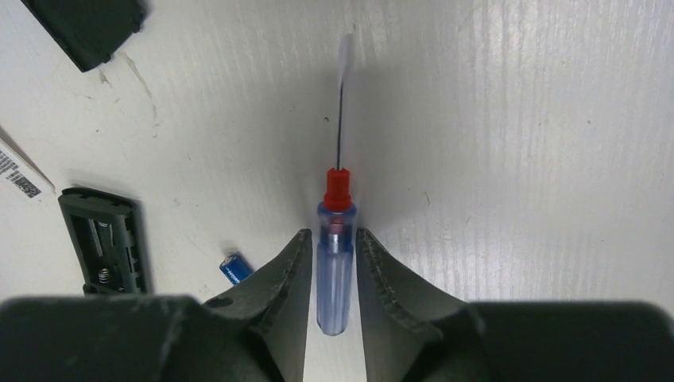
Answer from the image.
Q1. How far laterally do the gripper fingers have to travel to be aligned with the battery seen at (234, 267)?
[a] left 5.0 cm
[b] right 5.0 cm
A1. a

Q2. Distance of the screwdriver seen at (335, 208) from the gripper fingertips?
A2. 1.7 cm

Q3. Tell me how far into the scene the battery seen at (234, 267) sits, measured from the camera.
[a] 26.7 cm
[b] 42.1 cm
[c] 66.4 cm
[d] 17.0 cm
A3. d

